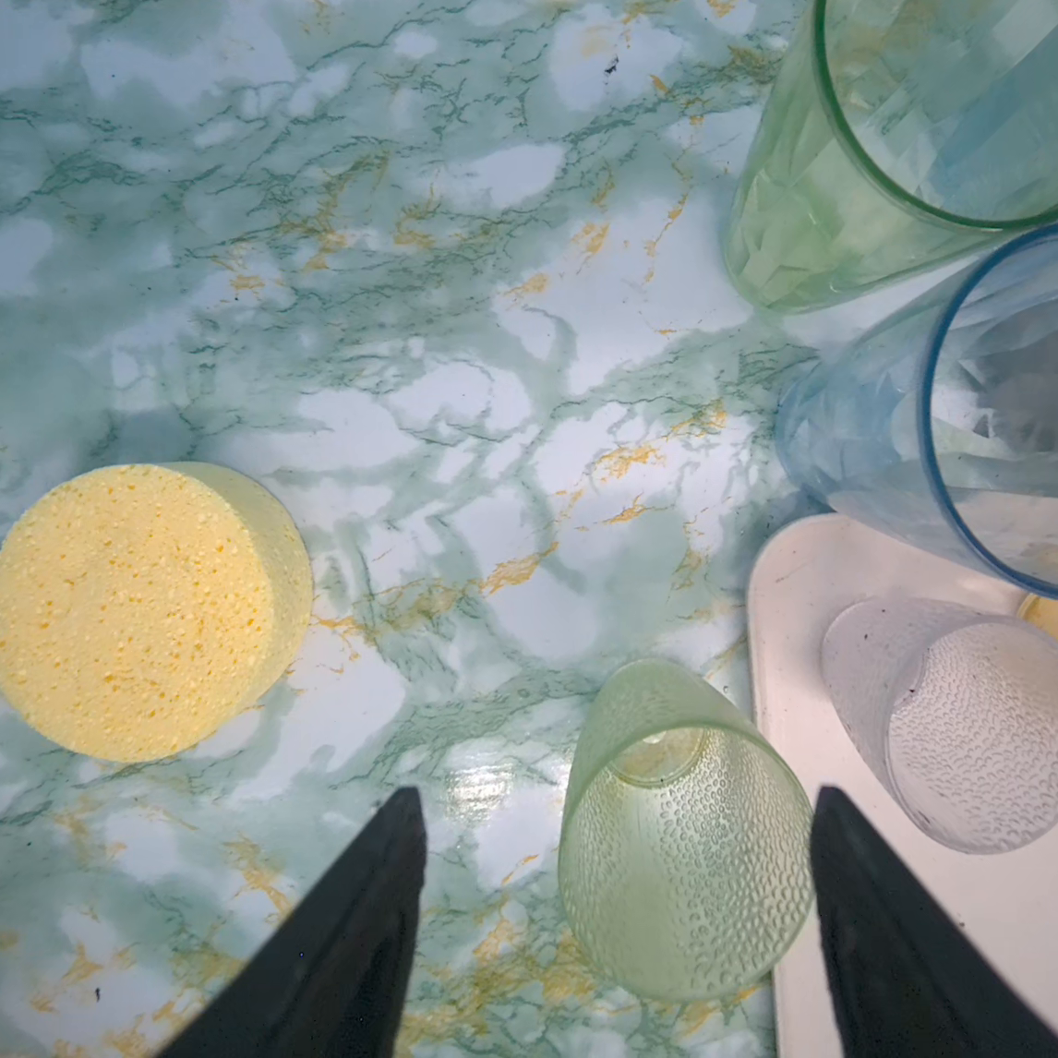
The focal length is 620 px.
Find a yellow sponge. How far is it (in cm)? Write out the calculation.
Location: (148, 586)
Edge pixels: (58, 485), (230, 717)
Span in pixels = sqrt((230 - 58)^2 + (717 - 485)^2) = 289 px
Real span ≈ 10.1 cm
Depth = focal length * real span / span in pixels = 620 * 10.1 / 289 = 21.7 cm
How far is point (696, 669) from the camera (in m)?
0.280
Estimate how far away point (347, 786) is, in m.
0.269
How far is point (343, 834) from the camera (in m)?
0.269
